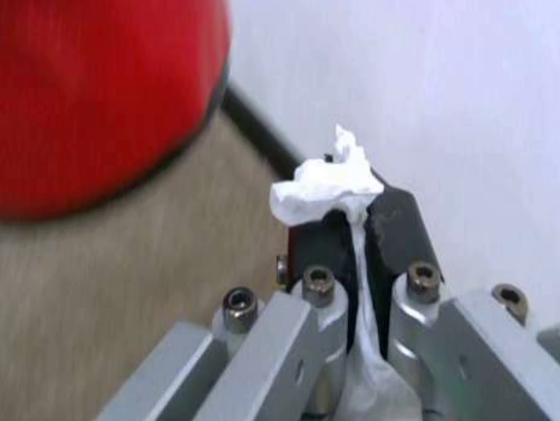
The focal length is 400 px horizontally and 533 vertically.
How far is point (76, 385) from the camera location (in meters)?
0.42

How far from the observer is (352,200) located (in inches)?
4.64

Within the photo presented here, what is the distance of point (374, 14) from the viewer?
1.232 feet

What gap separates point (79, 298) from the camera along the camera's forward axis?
1.577ft

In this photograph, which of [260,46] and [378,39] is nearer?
[378,39]

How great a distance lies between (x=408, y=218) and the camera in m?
0.11

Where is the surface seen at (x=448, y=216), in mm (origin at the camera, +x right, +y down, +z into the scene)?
(165, 4, 375)

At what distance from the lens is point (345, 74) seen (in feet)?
1.41

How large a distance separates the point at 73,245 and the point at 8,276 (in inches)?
2.79

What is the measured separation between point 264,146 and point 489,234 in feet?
1.16

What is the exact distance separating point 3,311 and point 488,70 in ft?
1.73

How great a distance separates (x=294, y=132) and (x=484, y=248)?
27.1 centimetres

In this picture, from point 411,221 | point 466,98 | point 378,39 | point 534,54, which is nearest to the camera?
point 411,221

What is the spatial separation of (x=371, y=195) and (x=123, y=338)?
1.335ft

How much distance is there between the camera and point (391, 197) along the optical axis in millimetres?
121

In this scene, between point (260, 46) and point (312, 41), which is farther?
point (260, 46)

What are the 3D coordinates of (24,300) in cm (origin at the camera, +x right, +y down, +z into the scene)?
(-28.9, 7.6, 47.2)

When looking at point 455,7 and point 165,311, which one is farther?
point 165,311

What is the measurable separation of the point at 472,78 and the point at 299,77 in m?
0.23

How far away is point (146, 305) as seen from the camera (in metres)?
0.48

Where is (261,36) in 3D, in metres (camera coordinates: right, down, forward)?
(-0.024, -0.179, 0.535)

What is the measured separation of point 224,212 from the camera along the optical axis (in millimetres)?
591

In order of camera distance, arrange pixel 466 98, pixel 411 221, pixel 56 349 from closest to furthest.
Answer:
pixel 411 221, pixel 466 98, pixel 56 349
